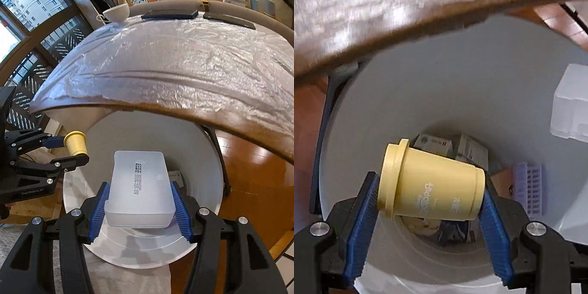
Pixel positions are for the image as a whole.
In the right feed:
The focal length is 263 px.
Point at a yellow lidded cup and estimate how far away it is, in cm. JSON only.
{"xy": [432, 187], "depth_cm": 9.8}
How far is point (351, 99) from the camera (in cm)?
17.7
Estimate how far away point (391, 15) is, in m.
0.112
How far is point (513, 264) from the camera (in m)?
0.064
